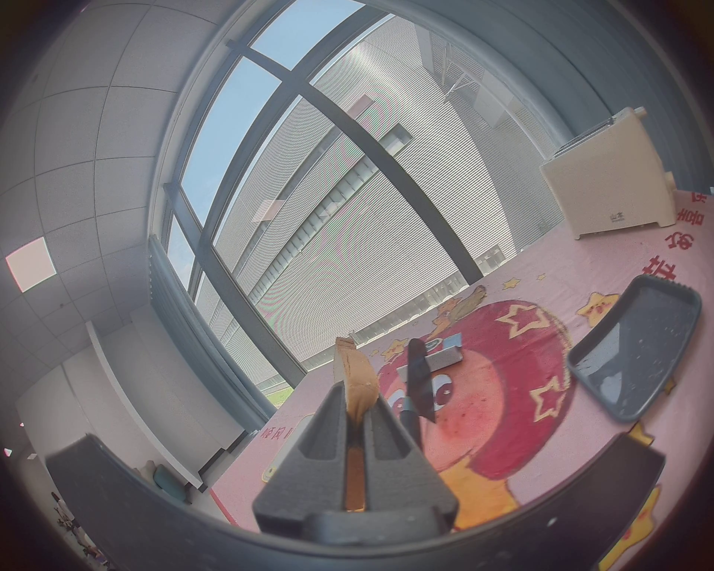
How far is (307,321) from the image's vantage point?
1.12 metres

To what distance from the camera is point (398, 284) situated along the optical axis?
827 mm

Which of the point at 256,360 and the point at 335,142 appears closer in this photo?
the point at 335,142

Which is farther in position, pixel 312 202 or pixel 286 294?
pixel 286 294

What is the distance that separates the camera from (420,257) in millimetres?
758

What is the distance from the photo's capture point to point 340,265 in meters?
0.90

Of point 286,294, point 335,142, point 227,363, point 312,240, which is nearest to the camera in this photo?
point 335,142

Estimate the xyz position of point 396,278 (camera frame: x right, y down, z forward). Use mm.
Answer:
(173, -31, 817)

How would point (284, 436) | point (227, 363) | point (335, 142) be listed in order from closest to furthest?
point (284, 436) → point (335, 142) → point (227, 363)

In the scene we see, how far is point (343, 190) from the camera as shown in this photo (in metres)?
0.76

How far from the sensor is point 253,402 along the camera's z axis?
1.35 metres

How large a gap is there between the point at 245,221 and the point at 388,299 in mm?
931

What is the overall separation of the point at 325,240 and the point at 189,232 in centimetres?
122.2

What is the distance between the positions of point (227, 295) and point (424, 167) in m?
1.41

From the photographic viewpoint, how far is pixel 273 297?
1.16 m

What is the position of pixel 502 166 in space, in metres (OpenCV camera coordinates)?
(0.535, -0.435, 0.525)

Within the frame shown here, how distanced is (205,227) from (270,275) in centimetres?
70.8

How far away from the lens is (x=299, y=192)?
0.83 meters

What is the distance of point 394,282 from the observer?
828mm

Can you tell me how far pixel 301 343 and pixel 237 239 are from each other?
0.79 m

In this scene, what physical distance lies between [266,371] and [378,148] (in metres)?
1.76

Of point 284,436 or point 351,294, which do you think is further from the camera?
point 351,294

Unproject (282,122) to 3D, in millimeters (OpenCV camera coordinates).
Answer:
(-354, -780, 716)
